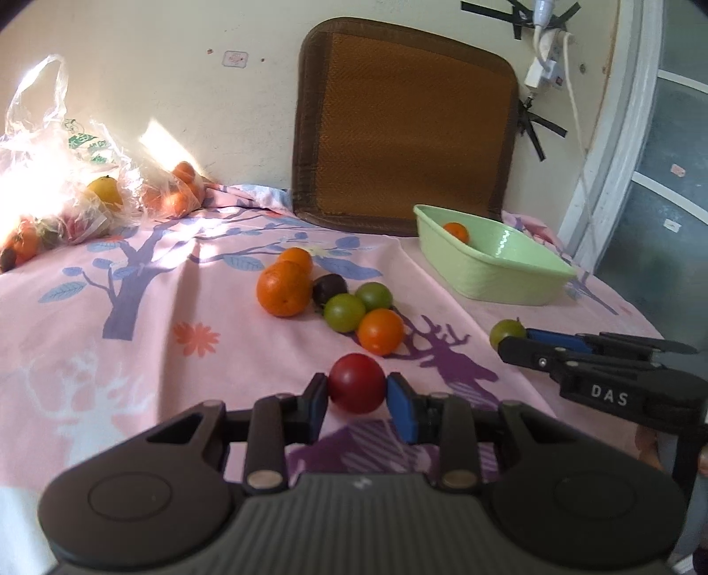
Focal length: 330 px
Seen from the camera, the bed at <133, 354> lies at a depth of 163 mm.
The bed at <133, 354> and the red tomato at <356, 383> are 138 mm apart.
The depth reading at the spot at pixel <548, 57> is 390 mm.
